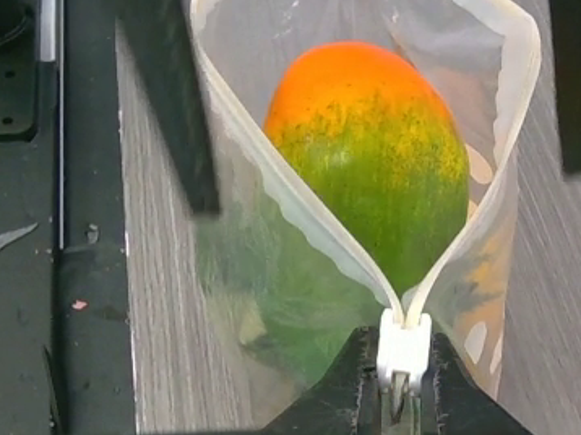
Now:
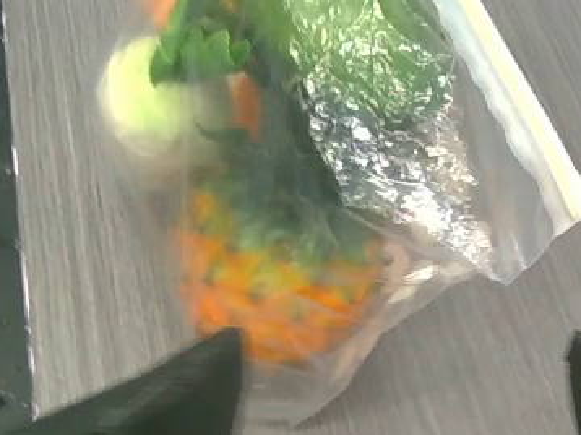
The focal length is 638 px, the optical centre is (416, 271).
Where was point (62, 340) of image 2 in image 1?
[163, 408]
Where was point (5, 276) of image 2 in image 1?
[118, 348]
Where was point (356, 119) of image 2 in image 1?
moved
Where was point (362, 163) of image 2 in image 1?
moved
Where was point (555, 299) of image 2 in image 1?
out of view
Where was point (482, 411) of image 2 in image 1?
out of view
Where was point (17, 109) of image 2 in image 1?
[129, 195]
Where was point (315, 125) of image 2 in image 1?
moved
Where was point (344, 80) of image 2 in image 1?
moved
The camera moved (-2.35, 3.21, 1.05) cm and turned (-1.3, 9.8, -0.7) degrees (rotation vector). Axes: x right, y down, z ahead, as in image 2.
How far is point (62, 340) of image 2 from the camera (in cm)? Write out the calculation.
In image 1: (163, 408)
Lens distortion: small
With the camera's turn undone = (163, 408) rotated by (1.3, -9.8, 0.7) degrees = (26, 400)
Shift in y = 400 - 340 = 60 px
Pixels from centre = 400 - 271 = 129 px
Depth = (focal length * move down - pixels from centre * move ahead) / shift = (638 * 3.21 - 129 * 1.05) / 60 = (2047.98 - 135.45) / 60 = 1912.53 / 60 = 31.9 cm
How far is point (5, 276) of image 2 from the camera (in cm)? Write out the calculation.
In image 1: (118, 348)
Lens distortion: small
With the camera's turn undone = (118, 348) rotated by (1.3, -9.8, 0.7) degrees = (-28, 336)
Shift in y = 336 - 276 = 60 px
Pixels from centre = 336 - 271 = 65 px
Depth = (focal length * move down - pixels from centre * move ahead) / shift = (638 * 3.21 - 65 * 1.05) / 60 = (2047.98 - 68.25) / 60 = 1979.73 / 60 = 33.0 cm
